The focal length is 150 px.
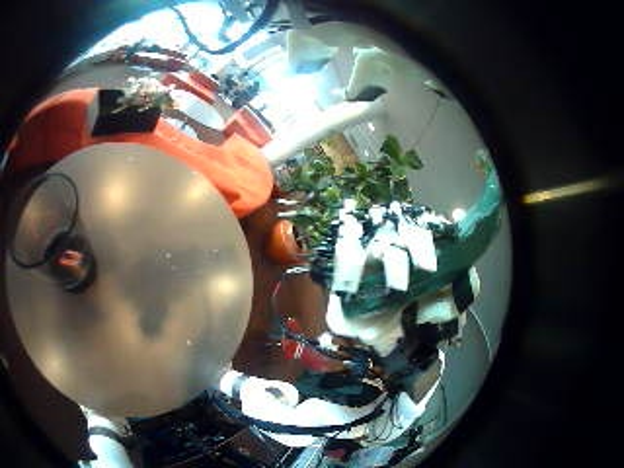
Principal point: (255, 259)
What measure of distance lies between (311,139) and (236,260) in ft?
9.860

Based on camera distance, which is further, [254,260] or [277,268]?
[277,268]

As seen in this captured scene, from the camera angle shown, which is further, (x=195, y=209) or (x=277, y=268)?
(x=277, y=268)

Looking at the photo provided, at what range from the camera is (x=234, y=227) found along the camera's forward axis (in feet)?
2.211

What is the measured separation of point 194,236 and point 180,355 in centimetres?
38.6

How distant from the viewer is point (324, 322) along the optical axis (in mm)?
3561

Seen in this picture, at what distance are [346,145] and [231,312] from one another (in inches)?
263.77

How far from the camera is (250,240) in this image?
205.1 centimetres

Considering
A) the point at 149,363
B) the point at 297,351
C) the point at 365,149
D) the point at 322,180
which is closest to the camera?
the point at 149,363

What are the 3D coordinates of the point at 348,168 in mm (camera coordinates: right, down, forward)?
(1277, -1233, 1545)

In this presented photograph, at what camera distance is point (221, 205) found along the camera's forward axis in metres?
0.640

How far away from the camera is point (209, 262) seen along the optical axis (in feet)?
1.691

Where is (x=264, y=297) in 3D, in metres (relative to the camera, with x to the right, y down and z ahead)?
(0.145, 0.511, 1.933)

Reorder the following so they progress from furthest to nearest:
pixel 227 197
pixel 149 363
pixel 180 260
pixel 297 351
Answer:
1. pixel 297 351
2. pixel 227 197
3. pixel 180 260
4. pixel 149 363

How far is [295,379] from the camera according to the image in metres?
1.963

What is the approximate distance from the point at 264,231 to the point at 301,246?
2.160ft

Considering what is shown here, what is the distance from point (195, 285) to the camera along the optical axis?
17.67 inches

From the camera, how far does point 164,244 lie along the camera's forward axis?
0.405 m

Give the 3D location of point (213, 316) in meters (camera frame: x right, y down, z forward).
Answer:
(-0.135, 0.193, 0.464)

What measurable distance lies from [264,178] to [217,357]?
223.7 cm

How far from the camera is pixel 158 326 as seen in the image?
0.326 metres

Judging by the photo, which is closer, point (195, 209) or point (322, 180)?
point (195, 209)

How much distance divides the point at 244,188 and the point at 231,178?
0.591 metres
